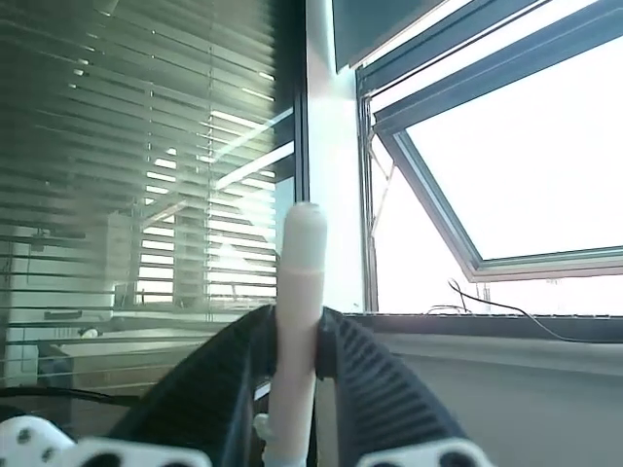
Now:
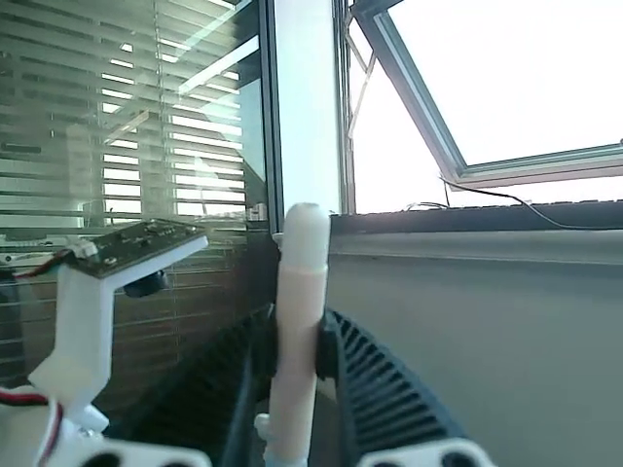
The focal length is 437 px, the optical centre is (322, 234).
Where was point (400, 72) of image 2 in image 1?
[417, 178]
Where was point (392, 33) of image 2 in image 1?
[410, 147]
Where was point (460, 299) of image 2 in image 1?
[477, 398]
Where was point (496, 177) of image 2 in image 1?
[511, 272]
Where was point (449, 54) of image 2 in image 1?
[460, 163]
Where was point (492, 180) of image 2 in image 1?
[506, 274]
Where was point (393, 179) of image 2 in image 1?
[412, 272]
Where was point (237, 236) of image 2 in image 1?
hidden
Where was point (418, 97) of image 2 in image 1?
[433, 198]
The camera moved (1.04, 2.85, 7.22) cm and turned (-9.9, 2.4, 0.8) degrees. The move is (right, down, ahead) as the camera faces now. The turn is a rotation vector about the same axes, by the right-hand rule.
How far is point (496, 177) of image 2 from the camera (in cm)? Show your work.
Match in image 1: (511, 272)
Lens distortion: small
Without the rotation = (511, 272) rotated by (9.9, -2.4, -0.8) degrees = (490, 194)
Disparity in y = 194 − 177 = 17 px
Pixels from centre = 194 − 234 = -40 px
Depth = (focal length × move down − pixels from centre × move ahead) ÷ disparity = (437 × 2.85 − (-40) × 7.22) ÷ 17 = (1245.45 − (-288.8)) ÷ 17 = 1534.25 ÷ 17 = 90.2 cm
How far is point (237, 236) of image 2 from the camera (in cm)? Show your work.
Match in image 1: hidden, so can't triangulate
Depth by eye ≈ 75.0 cm
